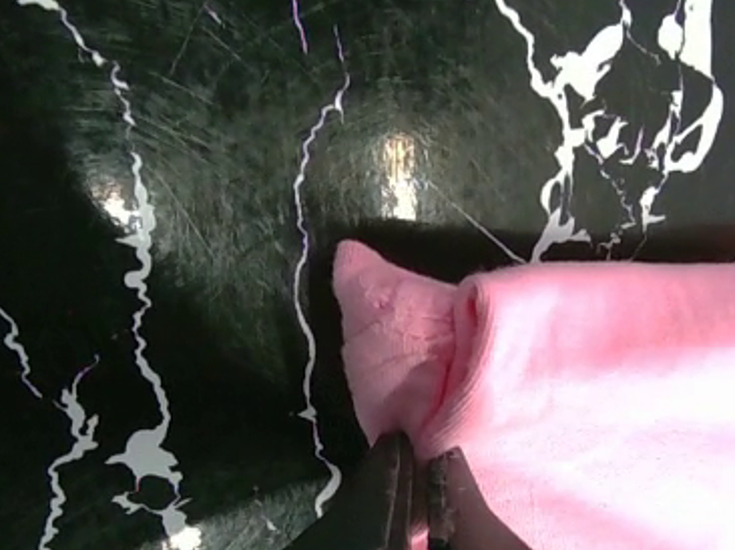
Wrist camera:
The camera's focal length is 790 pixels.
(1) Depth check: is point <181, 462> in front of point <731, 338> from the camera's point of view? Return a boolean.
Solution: true
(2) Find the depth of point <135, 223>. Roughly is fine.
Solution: 12 cm, roughly.
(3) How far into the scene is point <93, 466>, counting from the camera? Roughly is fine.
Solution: It's roughly 12 cm from the lens.
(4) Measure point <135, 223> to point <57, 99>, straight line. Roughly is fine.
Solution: 2 cm or so.
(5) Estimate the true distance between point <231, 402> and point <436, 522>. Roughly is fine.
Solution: About 5 cm.
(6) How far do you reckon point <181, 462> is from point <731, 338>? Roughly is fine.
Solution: About 11 cm, straight-line.
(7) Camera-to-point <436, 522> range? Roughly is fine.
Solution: Point <436, 522> sits about 10 cm away.
